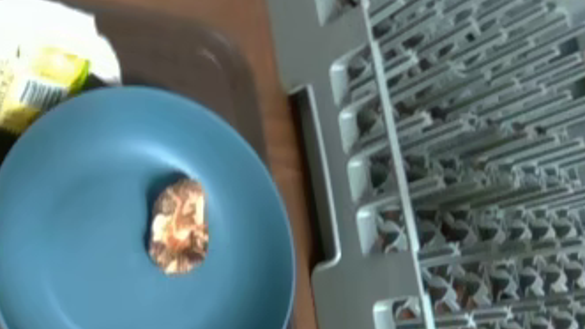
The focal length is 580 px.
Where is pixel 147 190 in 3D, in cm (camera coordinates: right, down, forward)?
(-10.0, 1.8, 38.7)

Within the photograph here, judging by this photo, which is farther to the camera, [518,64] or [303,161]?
[518,64]

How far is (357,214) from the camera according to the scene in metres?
0.438

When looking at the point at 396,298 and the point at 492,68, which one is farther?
the point at 492,68

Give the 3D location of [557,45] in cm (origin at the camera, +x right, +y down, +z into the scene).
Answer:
(32.1, -14.4, 74.7)

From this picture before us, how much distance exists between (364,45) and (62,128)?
0.232 metres

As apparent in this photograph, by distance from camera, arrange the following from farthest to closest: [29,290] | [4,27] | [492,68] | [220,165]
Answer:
[492,68]
[220,165]
[4,27]
[29,290]

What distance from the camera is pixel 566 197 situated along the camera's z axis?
0.675 m

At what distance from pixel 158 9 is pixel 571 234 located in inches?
21.86

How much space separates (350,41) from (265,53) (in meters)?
0.088

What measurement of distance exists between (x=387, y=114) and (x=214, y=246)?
15.7 cm

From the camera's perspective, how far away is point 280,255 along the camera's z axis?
1.297 feet

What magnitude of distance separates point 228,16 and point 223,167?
6.25 inches

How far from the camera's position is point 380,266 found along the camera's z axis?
419 millimetres

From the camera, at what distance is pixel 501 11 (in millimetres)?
688

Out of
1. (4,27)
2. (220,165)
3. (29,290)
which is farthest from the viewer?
(220,165)

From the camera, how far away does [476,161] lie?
0.649m

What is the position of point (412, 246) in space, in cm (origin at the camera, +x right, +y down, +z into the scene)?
(8.1, 5.7, 40.1)

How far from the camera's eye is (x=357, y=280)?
0.431 m

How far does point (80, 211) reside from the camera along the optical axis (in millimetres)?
354

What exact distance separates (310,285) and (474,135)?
0.292 meters

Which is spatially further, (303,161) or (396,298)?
(303,161)

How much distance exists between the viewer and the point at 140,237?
1.232 feet
